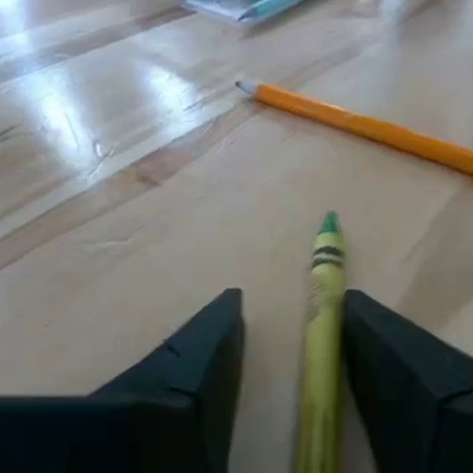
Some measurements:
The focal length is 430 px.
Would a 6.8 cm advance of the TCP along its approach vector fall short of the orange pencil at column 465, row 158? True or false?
False

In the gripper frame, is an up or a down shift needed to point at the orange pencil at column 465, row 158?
Up

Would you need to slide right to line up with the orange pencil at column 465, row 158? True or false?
True

